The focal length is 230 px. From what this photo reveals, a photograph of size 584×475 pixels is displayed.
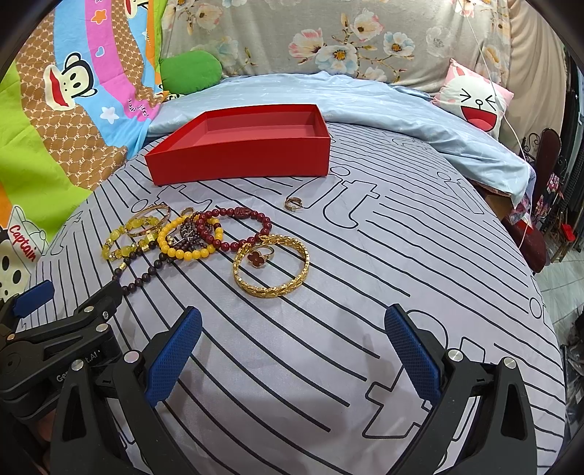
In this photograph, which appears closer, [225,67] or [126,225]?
[126,225]

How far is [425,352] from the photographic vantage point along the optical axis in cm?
6.9

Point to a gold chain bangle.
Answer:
[272,269]

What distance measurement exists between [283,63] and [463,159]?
100.7 centimetres

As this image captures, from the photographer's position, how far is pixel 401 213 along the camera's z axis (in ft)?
0.719

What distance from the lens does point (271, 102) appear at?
485 millimetres

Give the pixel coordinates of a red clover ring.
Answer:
(257,258)

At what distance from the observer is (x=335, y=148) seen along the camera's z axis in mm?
337

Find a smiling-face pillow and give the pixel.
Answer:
(475, 99)

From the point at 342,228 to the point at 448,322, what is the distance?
4.88 inches

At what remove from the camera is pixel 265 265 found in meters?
0.179

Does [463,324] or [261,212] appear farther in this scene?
[261,212]

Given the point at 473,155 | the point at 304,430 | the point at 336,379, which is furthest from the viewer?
the point at 473,155

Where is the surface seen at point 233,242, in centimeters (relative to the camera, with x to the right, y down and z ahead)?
(-5.0, -0.3, 18.7)

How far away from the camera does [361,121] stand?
0.428 meters

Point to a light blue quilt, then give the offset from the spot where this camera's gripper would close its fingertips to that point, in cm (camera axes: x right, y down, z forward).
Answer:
(365,106), offset (18.8, -40.0, 35.9)

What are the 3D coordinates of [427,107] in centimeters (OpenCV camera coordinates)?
(55.4, -56.9, 68.2)

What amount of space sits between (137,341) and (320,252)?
0.162m

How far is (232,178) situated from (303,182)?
9.0cm

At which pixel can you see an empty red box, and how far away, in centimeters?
(241, 161), 25.0 centimeters

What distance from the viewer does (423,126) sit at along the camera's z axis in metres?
0.414

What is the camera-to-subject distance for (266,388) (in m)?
0.111

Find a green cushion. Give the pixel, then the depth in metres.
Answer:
[190,71], 0.755 metres
